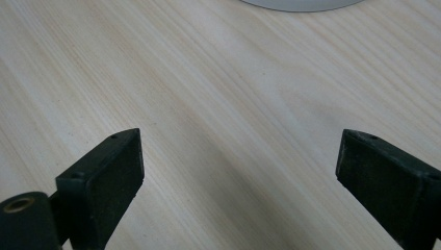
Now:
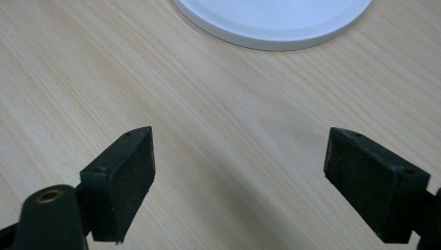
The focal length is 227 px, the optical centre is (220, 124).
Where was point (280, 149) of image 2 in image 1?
[301, 124]
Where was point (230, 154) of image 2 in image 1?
[243, 128]
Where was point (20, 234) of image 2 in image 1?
on the gripper
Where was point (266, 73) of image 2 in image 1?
[289, 38]
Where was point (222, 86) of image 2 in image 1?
[237, 53]
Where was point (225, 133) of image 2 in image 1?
[238, 105]
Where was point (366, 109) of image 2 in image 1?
[408, 81]
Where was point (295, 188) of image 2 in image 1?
[317, 168]
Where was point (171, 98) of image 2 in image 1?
[180, 66]
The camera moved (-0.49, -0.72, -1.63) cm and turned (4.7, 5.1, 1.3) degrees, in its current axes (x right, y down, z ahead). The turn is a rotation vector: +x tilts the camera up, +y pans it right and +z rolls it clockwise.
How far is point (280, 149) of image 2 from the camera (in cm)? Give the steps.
Same point in image 1: (301, 124)
Lens distortion: small
With the camera's turn undone = (301, 124) rotated by (-4.7, -5.1, -1.3) degrees = (279, 141)
Shift in y = 141 - 149 = -8 px, too small to triangulate
Depth ≈ 16.7 cm
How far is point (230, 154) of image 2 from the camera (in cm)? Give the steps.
Same point in image 1: (243, 128)
Lens distortion: small
With the camera's turn undone = (243, 128) rotated by (-4.7, -5.1, -1.3) degrees = (223, 146)
Shift in y = 146 - 154 = -8 px, too small to triangulate
Depth ≈ 16.5 cm
